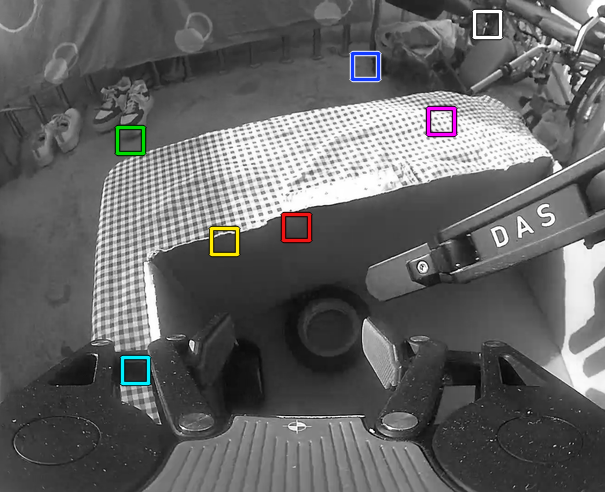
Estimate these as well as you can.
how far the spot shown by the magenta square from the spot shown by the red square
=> 11.8 inches
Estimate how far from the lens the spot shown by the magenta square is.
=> 15.3 inches
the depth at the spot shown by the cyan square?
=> 3.3 inches
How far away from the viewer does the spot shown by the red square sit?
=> 7.7 inches
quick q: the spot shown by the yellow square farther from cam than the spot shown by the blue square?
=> no
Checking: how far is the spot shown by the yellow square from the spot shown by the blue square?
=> 55.3 inches
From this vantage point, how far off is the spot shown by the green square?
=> 41.6 inches
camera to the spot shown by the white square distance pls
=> 41.2 inches
